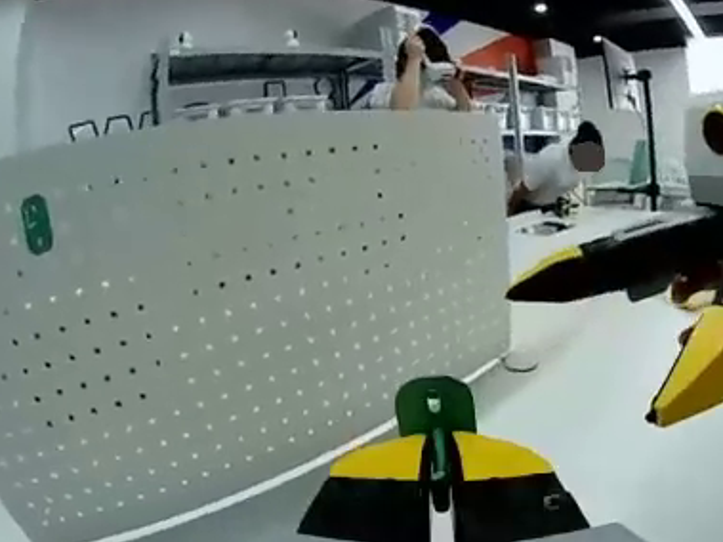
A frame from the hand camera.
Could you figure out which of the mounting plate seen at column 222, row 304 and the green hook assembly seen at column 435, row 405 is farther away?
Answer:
mounting plate
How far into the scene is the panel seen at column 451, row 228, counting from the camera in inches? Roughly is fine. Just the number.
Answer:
19
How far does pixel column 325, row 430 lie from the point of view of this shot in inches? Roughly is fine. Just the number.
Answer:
17
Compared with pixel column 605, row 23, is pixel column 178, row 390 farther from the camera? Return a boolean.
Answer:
false
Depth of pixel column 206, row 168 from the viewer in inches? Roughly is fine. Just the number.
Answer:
13
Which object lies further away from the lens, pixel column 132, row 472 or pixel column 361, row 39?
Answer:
pixel column 361, row 39
